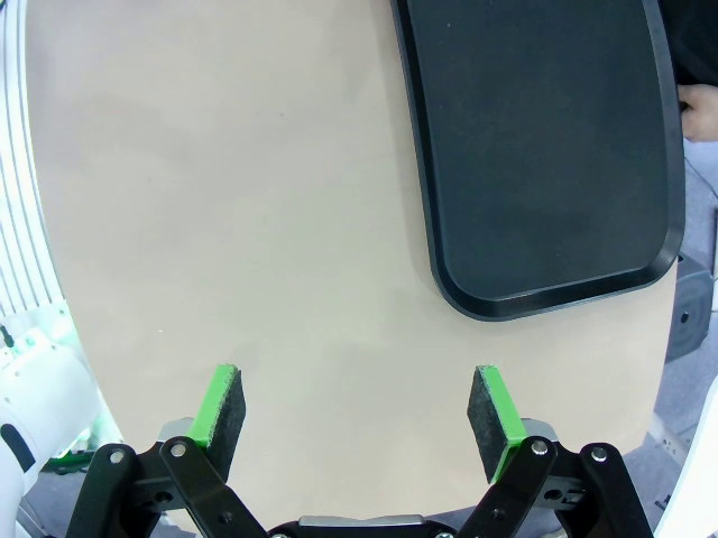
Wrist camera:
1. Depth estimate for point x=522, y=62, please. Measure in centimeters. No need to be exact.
27 centimeters.
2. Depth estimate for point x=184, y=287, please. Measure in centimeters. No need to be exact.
31 centimeters.
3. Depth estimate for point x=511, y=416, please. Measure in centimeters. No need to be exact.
10 centimeters.
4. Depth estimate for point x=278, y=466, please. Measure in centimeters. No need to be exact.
37 centimeters.
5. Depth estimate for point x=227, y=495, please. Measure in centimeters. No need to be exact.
7 centimeters.
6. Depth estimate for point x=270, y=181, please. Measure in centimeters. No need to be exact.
29 centimeters.
